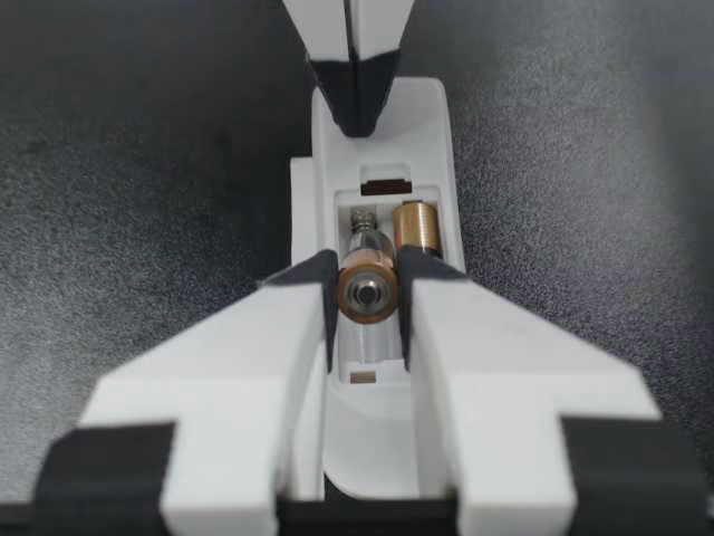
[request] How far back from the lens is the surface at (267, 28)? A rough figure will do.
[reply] Approximately 11 inches
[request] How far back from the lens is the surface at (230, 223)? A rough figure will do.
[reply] Approximately 10 inches
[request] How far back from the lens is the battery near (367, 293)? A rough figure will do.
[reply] Approximately 5 inches
